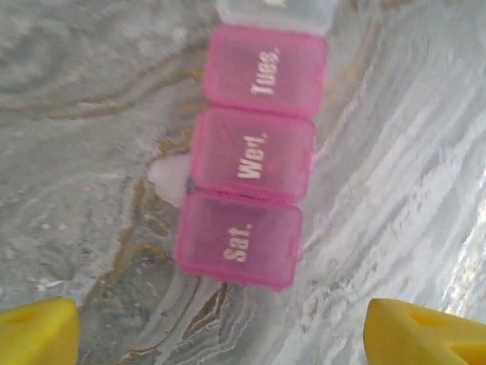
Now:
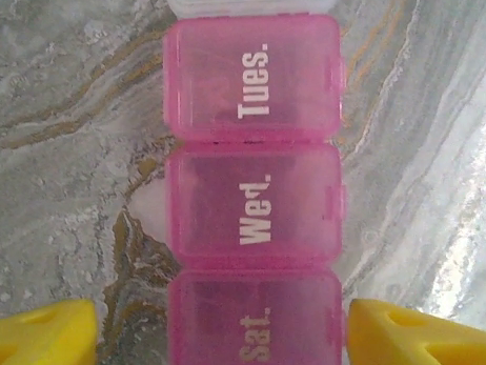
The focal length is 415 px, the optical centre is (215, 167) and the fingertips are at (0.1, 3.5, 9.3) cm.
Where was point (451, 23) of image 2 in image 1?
[396, 76]
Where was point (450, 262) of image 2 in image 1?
[377, 247]
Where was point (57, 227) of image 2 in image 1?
[93, 180]
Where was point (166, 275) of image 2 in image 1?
[167, 227]
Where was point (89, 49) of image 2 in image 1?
[139, 58]
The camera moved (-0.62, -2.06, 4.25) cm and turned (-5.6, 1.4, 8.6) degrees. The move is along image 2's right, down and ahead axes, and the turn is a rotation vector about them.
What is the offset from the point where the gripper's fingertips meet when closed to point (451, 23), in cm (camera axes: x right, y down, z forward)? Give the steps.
Match in image 1: (396, 76)
Lens distortion: small
Corrected for the turn = (396, 76) rotated by (5.6, -1.4, -8.6) degrees = (370, 8)
Parallax in x = 370 - 451 = -81 px
Pixels from centre = 370 - 215 = 155 px
Depth = (focal length * move right - pixels from centre * move ahead) / parallax = (415 * (-0.62) - 155 * 4.25) / (-81) = (-257.3 - 658.75) / (-81) = -916.05 / (-81) = 11.3 cm
Right of the camera = (x - centre x) * depth / focal length = (451 - 215) * 11.3 / 415 = 6.4 cm
Down from the camera = (y - centre y) * depth / focal length = (23 - 167) * 11.3 / 415 = -3.9 cm
Offset = (right, down, depth) - fingertips = (6.4, -3.9, 11.3) - (0.1, 3.5, 9.3) = (6.3, -7.4, 2.0) cm
If I closed now, would that point be between the fingertips? no
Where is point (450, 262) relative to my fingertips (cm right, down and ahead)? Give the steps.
Match in image 1: (377, 247)
Lens distortion: small
Corrected for the turn = (377, 247) rotated by (5.6, -1.4, -8.6) degrees = (371, 181)
Parallax in y = 181 - 262 = -81 px
Pixels from centre = 181 - 167 = 14 px
Depth = (focal length * move down - pixels from centre * move ahead) / parallax = (415 * (-2.06) - 14 * 4.25) / (-81) = (-854.9 - 59.5) / (-81) = -914.4 / (-81) = 11.3 cm
Right of the camera = (x - centre x) * depth / focal length = (450 - 215) * 11.3 / 415 = 6.4 cm
Down from the camera = (y - centre y) * depth / focal length = (262 - 167) * 11.3 / 415 = 2.6 cm
Offset = (right, down, depth) - fingertips = (6.4, 2.6, 11.3) - (0.1, 3.5, 9.3) = (6.3, -0.9, 2.0) cm
If I closed now, would that point be between the fingertips? no
